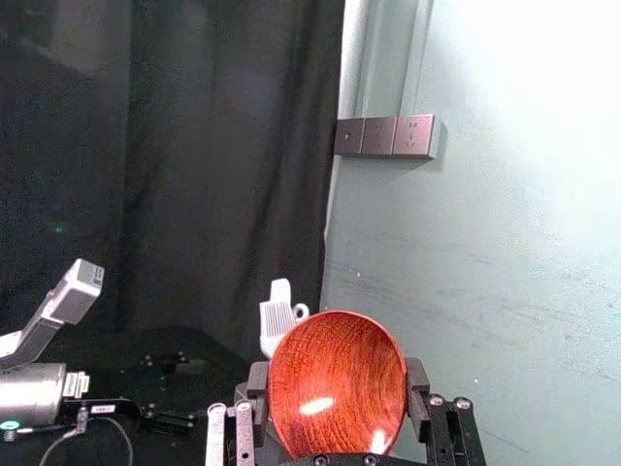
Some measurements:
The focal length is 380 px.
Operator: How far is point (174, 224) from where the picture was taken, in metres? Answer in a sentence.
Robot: In this image, the depth of point (174, 224) is roughly 0.830 metres.
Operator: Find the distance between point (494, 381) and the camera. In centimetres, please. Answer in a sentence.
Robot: Along the camera's viewing axis, point (494, 381) is 72.5 centimetres out.
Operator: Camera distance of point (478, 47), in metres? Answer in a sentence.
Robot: In this image, the depth of point (478, 47) is roughly 0.757 metres.
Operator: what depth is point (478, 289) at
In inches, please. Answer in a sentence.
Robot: The estimated depth of point (478, 289) from the camera is 29.5 inches.
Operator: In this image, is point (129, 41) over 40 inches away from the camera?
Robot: no
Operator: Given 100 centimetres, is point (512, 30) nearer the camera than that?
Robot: yes
